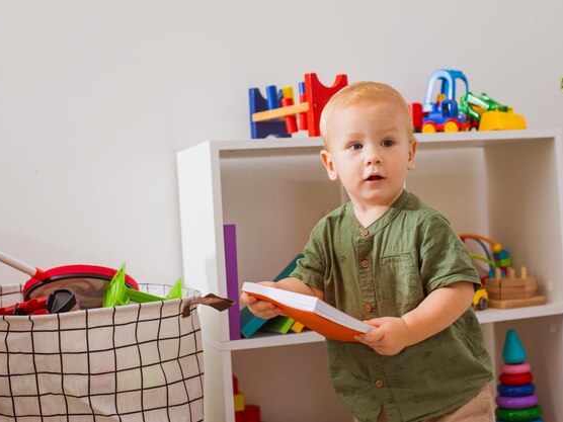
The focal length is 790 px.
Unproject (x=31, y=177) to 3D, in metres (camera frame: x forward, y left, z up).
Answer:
(1.72, 0.54, 0.07)

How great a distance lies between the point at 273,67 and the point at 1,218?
2.35ft

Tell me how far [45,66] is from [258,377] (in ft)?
2.88

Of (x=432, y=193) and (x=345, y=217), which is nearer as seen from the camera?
(x=345, y=217)

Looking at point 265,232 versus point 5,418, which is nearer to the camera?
point 5,418

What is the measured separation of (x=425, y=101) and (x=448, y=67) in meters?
0.17

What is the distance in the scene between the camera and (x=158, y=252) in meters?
1.82

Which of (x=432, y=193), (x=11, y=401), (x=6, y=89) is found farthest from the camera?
(x=432, y=193)

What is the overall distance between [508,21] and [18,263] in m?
1.42

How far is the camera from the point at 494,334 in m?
2.09

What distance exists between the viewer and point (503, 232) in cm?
203

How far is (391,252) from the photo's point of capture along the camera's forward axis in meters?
1.17

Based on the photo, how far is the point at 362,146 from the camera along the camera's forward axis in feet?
3.82

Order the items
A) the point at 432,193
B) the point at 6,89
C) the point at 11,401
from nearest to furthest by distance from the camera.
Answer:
the point at 11,401, the point at 6,89, the point at 432,193

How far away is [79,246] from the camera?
1.75 meters

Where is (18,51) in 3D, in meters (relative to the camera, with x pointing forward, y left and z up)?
(1.71, 0.57, 0.35)

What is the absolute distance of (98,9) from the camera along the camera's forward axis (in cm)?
176

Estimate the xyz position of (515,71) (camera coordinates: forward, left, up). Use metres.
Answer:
(2.11, -0.62, 0.37)

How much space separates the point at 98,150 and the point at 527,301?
103 centimetres

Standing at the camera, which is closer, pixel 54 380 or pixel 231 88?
pixel 54 380

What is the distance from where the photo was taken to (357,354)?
122 centimetres

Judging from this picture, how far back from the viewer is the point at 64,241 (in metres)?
1.74

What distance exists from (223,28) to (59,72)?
1.29 ft
